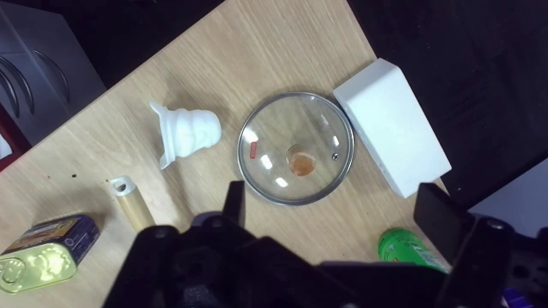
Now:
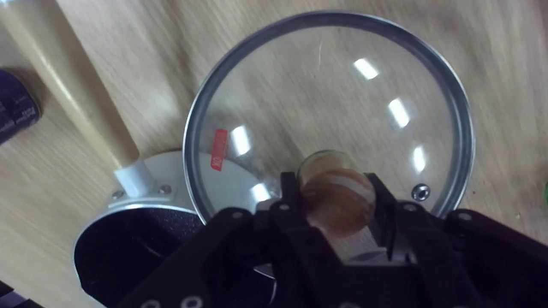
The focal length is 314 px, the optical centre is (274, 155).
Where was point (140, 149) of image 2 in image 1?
hidden
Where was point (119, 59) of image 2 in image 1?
[148, 202]
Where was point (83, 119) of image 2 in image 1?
hidden
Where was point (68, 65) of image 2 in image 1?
[143, 218]
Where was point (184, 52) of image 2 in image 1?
[184, 197]
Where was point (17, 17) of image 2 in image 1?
[128, 204]
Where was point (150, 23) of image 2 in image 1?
[167, 185]
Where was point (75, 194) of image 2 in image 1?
[111, 283]
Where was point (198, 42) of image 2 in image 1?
[192, 191]
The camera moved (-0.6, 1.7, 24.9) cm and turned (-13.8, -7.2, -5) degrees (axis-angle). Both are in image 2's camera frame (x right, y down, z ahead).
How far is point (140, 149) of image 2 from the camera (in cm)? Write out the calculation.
Match in image 1: hidden, so can't triangulate
Estimated depth ~ 29.5 cm
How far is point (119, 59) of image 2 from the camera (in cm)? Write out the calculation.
Match in image 1: (148, 202)
Lens distortion: small
Without the rotation = (148, 202) rotated by (13.8, 7.2, 5) degrees = (192, 117)
Disparity in x = 192 - 119 = 73 px
Pixels from centre = 192 - 274 = -82 px
Depth = (focal length * move right - pixels from centre * move ahead) / disparity = (314 * (-0.6) - (-82) * 24.9) / 73 = (-188.4 - (-2041.8)) / 73 = 1853.4 / 73 = 25.4 cm
